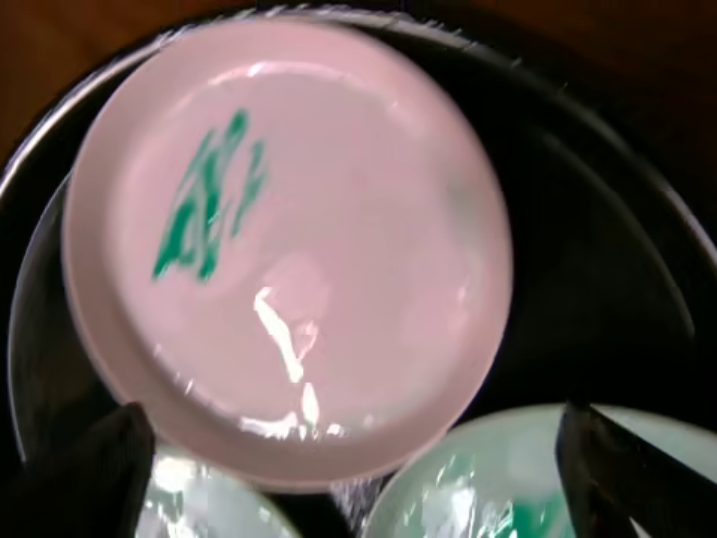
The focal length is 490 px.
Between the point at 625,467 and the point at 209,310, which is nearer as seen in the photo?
the point at 625,467

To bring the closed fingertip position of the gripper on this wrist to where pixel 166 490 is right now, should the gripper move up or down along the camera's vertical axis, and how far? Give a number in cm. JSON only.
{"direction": "down", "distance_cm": 6.9}

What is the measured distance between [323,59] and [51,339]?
194 mm

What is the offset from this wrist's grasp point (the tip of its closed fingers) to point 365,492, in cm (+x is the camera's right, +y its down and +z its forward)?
(0.5, 6.2, 11.4)

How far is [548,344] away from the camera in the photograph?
0.609ft

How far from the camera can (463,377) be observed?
0.593 ft

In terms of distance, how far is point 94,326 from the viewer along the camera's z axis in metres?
0.211

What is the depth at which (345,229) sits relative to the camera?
19.0cm

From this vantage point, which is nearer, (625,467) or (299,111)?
(625,467)

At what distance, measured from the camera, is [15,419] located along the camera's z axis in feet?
0.824

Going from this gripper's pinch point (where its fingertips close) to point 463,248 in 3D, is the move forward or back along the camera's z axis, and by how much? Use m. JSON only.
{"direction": "forward", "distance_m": 0.080}

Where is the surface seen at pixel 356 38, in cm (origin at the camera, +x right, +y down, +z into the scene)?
(-0.1, -7.3, 15.3)

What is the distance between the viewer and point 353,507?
8.35 inches

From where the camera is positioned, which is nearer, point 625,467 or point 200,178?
point 625,467

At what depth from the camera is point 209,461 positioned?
210 millimetres

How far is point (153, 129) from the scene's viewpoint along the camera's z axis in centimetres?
19.0

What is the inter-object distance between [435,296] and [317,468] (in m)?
0.088

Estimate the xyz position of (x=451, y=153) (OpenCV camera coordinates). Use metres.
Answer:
(0.032, -0.039, 0.165)

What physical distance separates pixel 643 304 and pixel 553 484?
7.4 cm

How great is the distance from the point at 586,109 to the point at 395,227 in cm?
7.6

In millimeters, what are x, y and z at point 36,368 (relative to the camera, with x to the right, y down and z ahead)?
(-166, 51, 244)

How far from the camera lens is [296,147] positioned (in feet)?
0.606

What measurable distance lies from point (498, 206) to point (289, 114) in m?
0.083

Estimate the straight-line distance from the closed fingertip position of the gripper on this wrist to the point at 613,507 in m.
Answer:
0.047
